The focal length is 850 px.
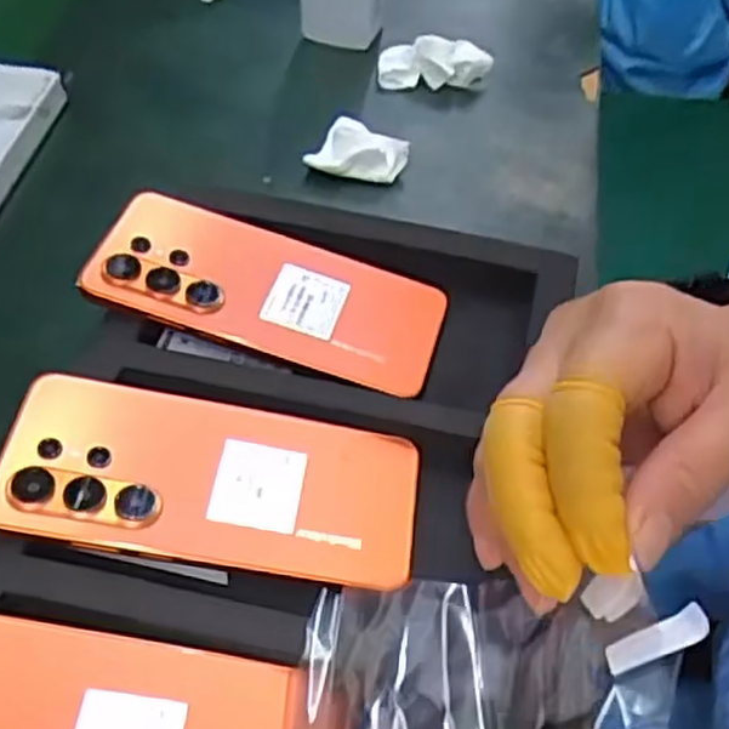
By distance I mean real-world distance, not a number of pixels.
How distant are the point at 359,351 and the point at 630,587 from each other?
0.213 metres

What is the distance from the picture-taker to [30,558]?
330 millimetres

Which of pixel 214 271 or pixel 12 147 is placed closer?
pixel 214 271

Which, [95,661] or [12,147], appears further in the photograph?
[12,147]

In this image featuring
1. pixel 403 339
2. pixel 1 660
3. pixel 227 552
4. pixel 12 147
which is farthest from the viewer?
pixel 12 147

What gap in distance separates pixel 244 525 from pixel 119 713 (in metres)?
0.087

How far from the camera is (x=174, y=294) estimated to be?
0.414 metres

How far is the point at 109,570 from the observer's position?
0.326 m

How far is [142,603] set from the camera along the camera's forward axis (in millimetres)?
317

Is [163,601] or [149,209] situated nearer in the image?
[163,601]

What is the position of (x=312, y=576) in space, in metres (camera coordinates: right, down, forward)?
(-0.021, 0.087, 0.335)

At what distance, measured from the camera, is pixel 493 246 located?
1.505 ft

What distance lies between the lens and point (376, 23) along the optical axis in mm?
652

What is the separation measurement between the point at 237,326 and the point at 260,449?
0.070m

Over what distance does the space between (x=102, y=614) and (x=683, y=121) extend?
3.022 feet

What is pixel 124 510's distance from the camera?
340mm

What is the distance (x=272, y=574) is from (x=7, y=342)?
0.204 metres

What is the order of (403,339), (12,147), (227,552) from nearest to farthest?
(227,552)
(403,339)
(12,147)

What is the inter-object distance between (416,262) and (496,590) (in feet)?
0.704

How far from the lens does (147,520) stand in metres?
0.336

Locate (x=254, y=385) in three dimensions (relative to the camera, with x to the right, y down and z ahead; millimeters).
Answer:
(-50, 12, 389)

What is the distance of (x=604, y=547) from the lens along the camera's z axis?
226 millimetres

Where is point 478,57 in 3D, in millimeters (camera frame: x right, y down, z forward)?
(80, -209, 617)
